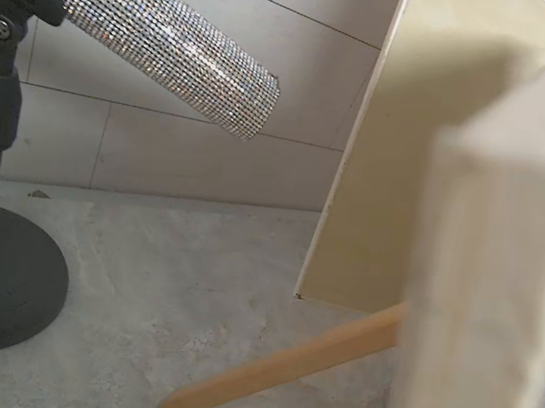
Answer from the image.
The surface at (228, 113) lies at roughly 288 mm from the camera.
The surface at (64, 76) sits 451 mm from the camera.
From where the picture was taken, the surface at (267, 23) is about 470 mm away.
